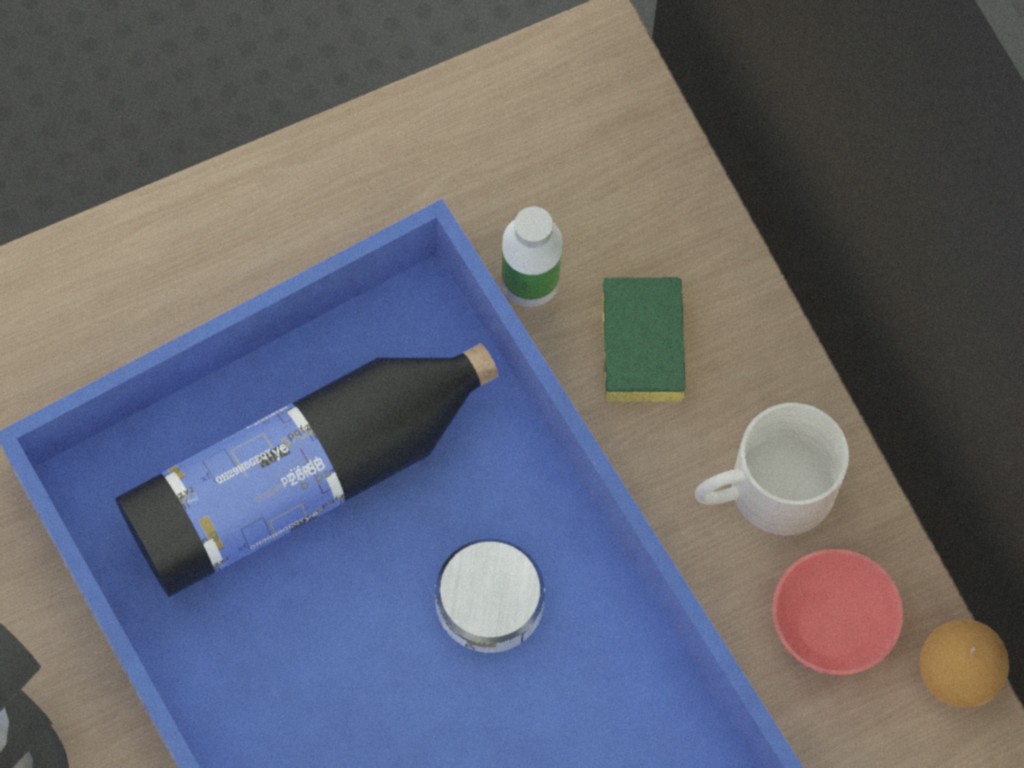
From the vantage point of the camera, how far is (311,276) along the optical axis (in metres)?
2.179

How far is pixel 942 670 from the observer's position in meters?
2.093

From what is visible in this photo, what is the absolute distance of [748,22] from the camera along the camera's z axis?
87.49 inches

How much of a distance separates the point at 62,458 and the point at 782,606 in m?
0.585

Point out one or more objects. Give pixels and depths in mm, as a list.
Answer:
- sponge (643, 339): 2214 mm
- bottle (297, 463): 2108 mm

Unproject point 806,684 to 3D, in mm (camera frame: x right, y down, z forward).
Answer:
(230, 235, 2143)

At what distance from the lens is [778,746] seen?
80.65 inches

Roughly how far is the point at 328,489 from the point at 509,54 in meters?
0.444

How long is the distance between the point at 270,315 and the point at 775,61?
0.452 meters

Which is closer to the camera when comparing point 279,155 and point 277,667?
point 277,667

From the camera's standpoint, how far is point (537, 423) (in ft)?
7.265

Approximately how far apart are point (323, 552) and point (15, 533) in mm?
245

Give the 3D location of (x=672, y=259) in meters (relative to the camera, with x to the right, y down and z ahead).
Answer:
(0.133, -0.103, 2.271)

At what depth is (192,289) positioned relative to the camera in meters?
2.255

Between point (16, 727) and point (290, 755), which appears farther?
point (290, 755)

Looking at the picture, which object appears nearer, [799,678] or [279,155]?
[799,678]

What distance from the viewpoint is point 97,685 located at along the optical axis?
2.134 meters

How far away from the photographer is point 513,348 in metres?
2.180
